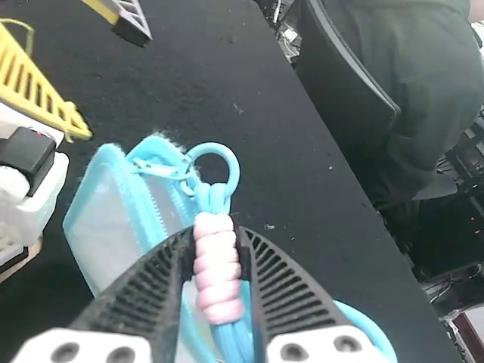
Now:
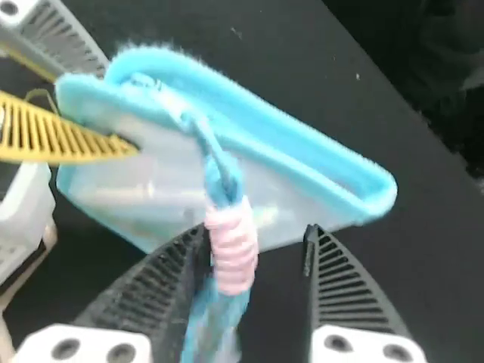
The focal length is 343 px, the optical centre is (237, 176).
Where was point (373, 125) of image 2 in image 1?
[338, 212]
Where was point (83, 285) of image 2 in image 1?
[54, 300]
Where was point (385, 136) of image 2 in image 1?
[347, 224]
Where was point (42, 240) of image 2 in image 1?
[27, 247]
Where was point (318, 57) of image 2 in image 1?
[301, 144]
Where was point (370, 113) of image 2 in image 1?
[337, 201]
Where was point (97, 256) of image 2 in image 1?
[74, 276]
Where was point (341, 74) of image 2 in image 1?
[318, 163]
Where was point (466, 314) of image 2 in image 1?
out of view
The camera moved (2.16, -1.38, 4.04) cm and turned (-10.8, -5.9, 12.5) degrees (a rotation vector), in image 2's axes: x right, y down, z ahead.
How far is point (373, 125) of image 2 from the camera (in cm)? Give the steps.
Match in image 1: (338, 212)
Lens distortion: small
Corrected for the turn = (338, 212) rotated by (10.8, 5.9, -12.5) degrees = (377, 120)
Disparity in y = 120 - 125 = -5 px, too small to triangulate
Depth by eye ≈ 44.9 cm
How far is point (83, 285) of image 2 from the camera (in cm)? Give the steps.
Match in image 1: (54, 300)
Lens distortion: small
Corrected for the turn = (54, 300) rotated by (10.8, 5.9, -12.5) degrees = (127, 256)
Disparity in x = 127 - 83 = 44 px
Pixels from centre = 127 - 237 = -110 px
Depth = (focal length · move right - pixels from centre · move ahead) / disparity = (343 · 2.16 - (-110) · 4.04) / 44 = (740.88 - (-444.4)) / 44 = 1185.28 / 44 = 26.9 cm
